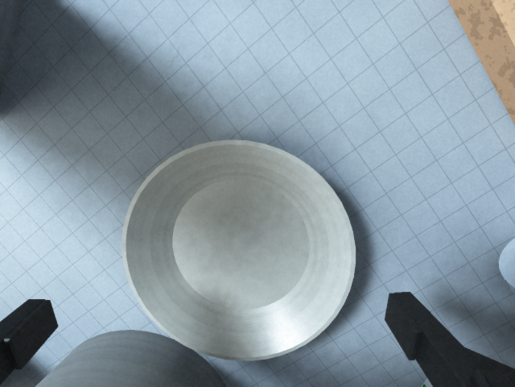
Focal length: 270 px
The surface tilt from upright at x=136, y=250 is 49°.
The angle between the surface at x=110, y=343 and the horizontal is 88°.
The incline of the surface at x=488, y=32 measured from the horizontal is 90°.
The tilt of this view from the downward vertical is 12°.
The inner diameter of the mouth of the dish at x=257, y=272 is 0.092 meters.
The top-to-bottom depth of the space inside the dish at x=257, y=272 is 0.013 meters.
